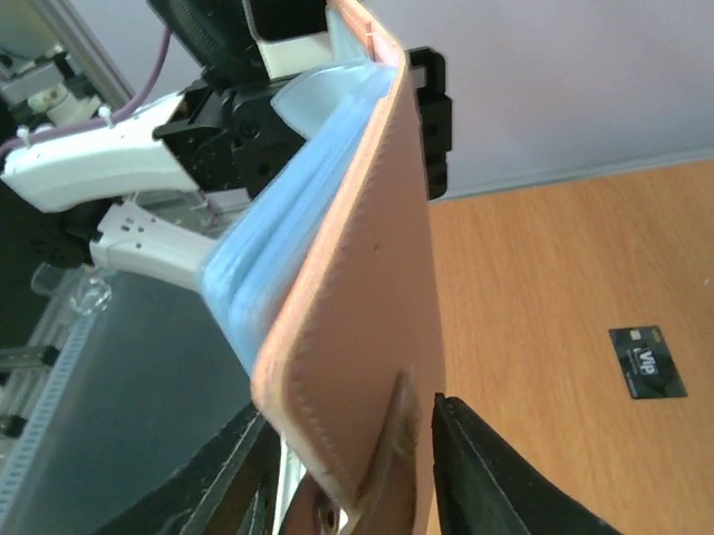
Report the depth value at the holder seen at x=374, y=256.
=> about 0.077 meters
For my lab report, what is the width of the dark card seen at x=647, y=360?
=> about 0.055 meters
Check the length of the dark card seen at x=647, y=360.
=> about 0.080 meters
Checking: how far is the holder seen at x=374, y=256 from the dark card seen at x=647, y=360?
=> about 0.525 meters
